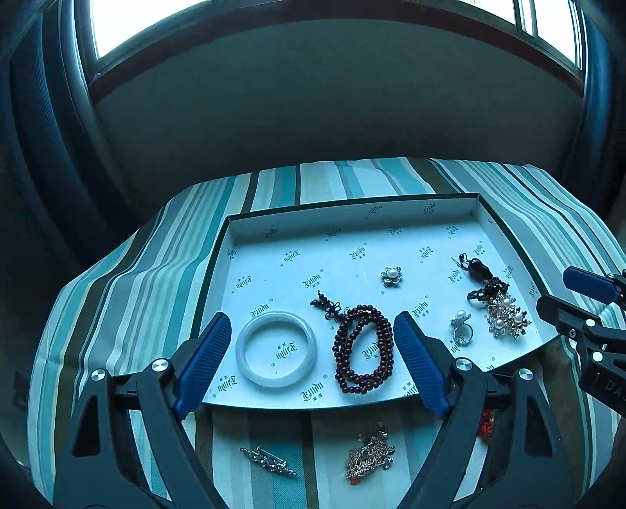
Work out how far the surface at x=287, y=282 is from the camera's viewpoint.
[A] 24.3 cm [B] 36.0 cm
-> [A]
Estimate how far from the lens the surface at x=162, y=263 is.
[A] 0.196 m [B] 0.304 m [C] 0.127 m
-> [B]
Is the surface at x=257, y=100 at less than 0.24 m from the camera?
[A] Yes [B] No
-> [B]
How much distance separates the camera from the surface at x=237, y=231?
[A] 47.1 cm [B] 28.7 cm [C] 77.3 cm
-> [B]
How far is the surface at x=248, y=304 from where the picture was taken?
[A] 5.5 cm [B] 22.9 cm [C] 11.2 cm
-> [B]
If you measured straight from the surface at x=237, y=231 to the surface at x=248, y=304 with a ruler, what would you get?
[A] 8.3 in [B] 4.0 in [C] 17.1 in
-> [B]
